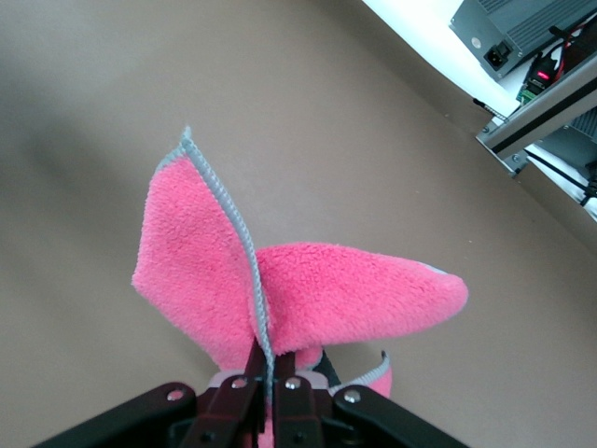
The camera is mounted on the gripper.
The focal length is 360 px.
* **towel in frame:** Yep
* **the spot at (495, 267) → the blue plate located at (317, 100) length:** Can't see any blue plate
